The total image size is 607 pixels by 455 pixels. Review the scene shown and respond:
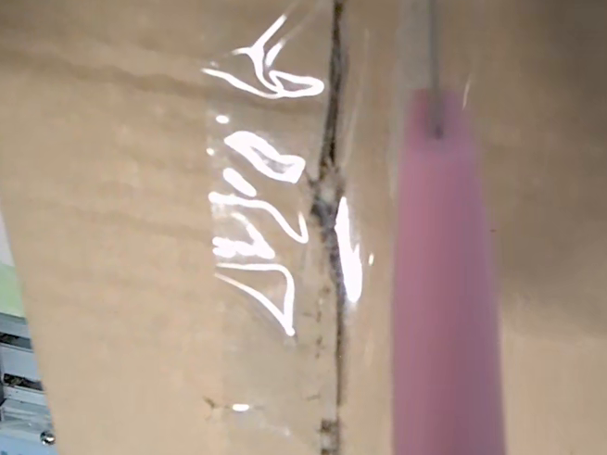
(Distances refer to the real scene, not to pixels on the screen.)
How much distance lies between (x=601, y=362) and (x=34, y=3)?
0.370 ft

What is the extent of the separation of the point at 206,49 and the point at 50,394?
8.9 cm

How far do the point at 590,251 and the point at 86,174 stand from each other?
8.9 centimetres

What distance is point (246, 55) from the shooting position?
0.101 m

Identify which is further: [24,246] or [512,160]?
[24,246]

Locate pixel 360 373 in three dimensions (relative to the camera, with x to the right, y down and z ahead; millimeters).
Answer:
(12, 26, 125)

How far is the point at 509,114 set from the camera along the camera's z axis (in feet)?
0.301

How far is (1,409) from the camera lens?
0.425 meters

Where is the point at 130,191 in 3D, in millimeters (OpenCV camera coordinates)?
(-29, -6, 121)

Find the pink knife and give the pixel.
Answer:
[446,317]

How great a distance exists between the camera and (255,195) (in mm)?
112

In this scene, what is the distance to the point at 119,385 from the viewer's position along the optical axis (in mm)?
148

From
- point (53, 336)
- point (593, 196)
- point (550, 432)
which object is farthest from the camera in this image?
point (53, 336)

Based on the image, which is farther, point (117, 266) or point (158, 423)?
point (158, 423)

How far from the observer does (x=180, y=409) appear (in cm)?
14.6

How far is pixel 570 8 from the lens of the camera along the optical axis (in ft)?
0.268

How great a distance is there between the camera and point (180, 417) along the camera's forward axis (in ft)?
0.484

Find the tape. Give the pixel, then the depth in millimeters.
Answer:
[270,161], 108 millimeters

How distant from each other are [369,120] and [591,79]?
3.5cm
